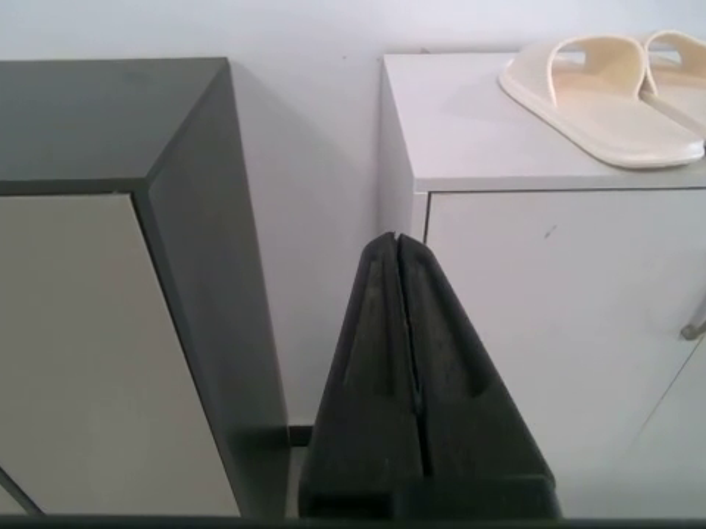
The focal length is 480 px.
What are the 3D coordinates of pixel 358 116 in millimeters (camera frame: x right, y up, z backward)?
(7, 179, -582)

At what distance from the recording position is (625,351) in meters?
0.434

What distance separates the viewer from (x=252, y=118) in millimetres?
584

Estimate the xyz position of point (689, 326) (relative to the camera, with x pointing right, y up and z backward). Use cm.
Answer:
(29.7, -5.5, -41.6)

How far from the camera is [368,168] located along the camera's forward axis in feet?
2.031

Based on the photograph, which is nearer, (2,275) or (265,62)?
(2,275)

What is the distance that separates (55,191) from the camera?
33.1 centimetres

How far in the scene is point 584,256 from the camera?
1.204 ft

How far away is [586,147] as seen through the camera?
34.1cm

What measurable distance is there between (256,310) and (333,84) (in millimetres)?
318

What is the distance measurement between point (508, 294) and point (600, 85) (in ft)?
0.616

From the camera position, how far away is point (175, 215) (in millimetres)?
393

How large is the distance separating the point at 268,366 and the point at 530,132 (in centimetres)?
53.8

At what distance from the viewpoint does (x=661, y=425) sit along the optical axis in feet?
1.698

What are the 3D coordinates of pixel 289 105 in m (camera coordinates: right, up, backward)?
(-0.076, 0.190, -0.573)

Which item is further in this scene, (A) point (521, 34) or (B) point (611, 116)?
(A) point (521, 34)

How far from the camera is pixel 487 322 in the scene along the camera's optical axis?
40.4cm

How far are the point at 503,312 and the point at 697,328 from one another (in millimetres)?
178

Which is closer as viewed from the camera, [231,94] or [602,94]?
[602,94]

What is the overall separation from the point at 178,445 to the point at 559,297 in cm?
39.9

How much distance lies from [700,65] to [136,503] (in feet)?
2.392
